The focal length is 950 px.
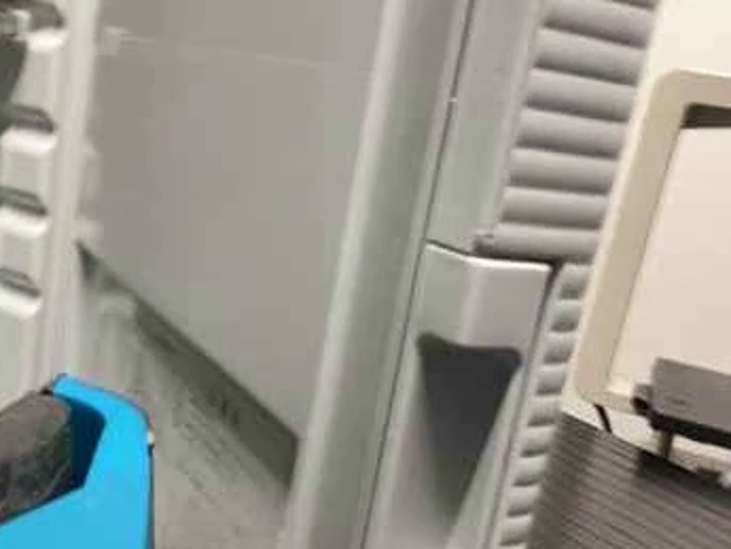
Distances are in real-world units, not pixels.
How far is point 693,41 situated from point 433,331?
959mm

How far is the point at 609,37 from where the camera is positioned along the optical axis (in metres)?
0.188

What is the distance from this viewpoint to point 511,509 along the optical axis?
0.682 feet

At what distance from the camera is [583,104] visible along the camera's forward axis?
18.8cm

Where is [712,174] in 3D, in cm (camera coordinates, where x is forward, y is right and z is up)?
(105.2, 35.7, 10.2)

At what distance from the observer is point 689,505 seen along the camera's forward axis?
0.551 meters

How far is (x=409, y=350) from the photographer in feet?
0.655

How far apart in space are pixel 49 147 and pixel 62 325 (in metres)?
0.096

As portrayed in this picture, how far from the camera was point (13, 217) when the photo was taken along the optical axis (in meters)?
0.512

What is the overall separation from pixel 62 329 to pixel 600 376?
15.15 inches

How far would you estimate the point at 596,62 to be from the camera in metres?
0.188

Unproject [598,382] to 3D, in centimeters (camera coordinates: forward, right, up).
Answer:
(70.0, 16.4, -7.7)

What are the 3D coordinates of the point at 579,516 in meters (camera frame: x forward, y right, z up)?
(0.497, 0.108, -0.123)

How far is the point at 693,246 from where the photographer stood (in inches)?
41.92

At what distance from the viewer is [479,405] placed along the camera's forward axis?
20.5cm
